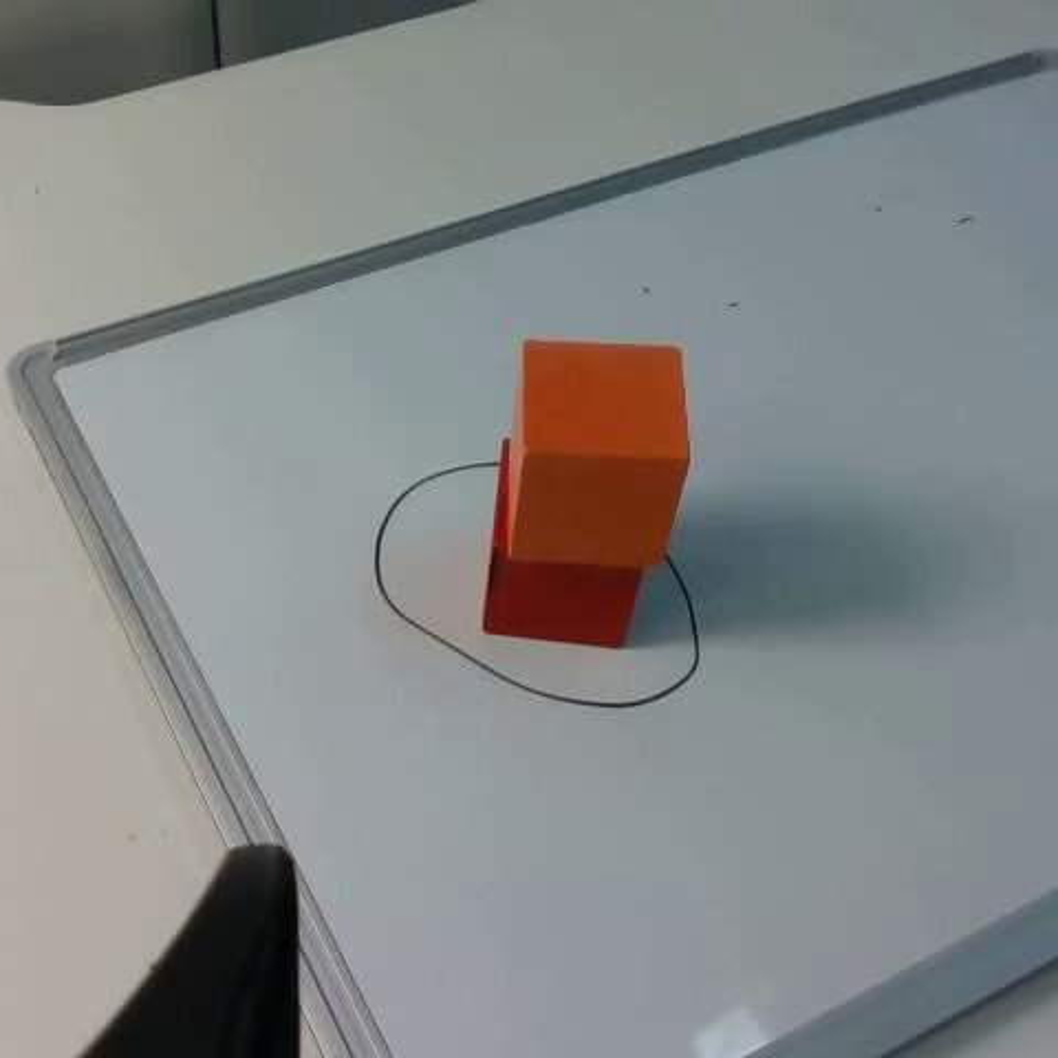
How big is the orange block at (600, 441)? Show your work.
Real span ≈ 6.8 cm
Endpoints: (594, 562), (605, 344)
Span in the image = √((605 − 594)² + (562 − 344)²) = 218 px
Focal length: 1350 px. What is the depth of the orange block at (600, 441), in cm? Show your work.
Depth = focal length × real span ÷ span in the image = 1350 × 6.8 ÷ 218 = 42.1 cm
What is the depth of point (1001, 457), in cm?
53.4
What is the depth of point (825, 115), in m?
0.702
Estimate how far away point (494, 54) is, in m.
0.759
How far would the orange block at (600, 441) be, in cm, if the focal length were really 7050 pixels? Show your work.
Depth = focal length × real span ÷ span in the image = 7050 × 6.8 ÷ 218 = 219.9 cm
